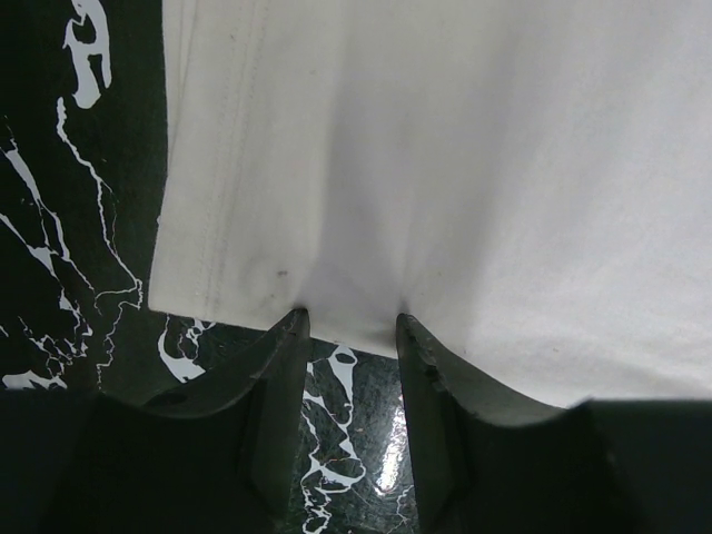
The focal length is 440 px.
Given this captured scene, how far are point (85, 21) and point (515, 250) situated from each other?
0.14 metres

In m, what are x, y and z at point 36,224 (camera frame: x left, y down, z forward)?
(0.113, -0.016, 0.150)

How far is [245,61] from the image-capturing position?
0.12m

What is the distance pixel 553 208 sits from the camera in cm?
12.7

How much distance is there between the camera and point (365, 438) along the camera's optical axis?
18.3 centimetres

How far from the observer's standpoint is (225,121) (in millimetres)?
128

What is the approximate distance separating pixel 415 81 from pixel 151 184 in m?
0.09

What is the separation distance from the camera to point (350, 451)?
0.615 ft

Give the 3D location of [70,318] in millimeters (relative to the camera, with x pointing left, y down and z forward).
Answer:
(113, 19, 169)

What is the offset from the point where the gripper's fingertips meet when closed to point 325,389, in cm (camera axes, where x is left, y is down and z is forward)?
(1.1, 2.8, 2.3)

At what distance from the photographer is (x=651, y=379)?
5.79 inches

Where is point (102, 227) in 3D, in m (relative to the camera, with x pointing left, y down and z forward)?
(0.088, -0.015, 0.148)

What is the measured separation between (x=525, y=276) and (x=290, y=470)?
91 millimetres

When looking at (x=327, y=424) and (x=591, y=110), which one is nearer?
(x=591, y=110)

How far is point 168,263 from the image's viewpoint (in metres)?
0.15

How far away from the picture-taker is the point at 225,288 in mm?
154

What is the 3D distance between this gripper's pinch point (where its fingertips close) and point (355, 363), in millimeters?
22

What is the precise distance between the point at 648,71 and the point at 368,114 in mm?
72

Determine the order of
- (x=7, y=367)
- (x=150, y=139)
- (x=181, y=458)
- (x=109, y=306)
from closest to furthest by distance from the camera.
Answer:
(x=181, y=458)
(x=150, y=139)
(x=109, y=306)
(x=7, y=367)

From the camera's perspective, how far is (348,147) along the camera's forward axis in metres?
0.13

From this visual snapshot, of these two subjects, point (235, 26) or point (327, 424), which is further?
point (327, 424)

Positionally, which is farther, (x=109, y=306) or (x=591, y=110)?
(x=109, y=306)

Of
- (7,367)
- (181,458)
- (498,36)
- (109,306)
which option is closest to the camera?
(181,458)

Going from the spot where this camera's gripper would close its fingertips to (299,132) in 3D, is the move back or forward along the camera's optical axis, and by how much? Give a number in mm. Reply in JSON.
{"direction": "back", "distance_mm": 22}

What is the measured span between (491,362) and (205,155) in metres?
0.12

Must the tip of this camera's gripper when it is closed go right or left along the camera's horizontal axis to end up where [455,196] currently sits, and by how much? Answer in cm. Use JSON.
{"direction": "right", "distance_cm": 3.1}

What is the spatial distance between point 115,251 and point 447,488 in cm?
13.6
